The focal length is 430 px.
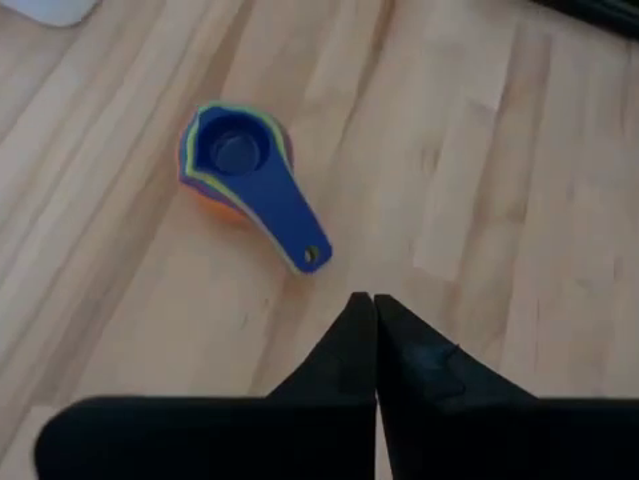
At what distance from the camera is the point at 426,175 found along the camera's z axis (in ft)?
1.286

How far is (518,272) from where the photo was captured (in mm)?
371

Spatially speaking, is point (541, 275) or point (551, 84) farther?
point (551, 84)

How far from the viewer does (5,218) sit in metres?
0.339

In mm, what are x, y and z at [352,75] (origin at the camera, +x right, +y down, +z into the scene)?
(32, -159, 418)

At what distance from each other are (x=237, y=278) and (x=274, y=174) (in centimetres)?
9.5

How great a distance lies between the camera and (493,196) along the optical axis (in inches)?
15.45

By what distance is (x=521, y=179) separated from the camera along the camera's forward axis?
0.402 m

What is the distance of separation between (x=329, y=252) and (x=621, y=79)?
0.408 metres

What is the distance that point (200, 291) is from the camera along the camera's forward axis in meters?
0.337

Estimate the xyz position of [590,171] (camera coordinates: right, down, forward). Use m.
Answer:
(0.270, -0.068, 0.414)

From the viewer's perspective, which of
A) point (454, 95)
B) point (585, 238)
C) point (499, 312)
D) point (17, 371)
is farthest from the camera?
point (454, 95)

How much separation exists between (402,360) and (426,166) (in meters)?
0.344

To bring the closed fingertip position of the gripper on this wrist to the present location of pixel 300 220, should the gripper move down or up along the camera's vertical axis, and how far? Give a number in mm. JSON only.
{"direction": "up", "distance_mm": 33}

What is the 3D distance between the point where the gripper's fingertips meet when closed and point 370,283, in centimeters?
24.7

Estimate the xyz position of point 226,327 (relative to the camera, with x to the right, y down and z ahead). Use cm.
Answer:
(-7.0, 6.7, 33.1)

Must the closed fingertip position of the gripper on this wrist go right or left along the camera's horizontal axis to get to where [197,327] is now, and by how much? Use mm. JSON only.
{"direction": "left", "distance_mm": 107}

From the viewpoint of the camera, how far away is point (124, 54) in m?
0.398

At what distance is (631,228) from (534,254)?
11.2cm

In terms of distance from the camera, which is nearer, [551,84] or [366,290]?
[366,290]

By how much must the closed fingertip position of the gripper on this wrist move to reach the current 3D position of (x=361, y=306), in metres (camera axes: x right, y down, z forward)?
(-0.006, -0.005, -0.011)

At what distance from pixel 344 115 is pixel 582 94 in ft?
0.864

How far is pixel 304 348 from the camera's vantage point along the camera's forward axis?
332 millimetres

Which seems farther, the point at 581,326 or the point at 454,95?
the point at 454,95

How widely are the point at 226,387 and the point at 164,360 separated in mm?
50

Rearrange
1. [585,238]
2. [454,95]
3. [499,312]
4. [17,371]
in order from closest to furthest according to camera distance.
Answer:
[17,371] < [499,312] < [585,238] < [454,95]

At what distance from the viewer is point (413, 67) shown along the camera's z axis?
1.410 feet
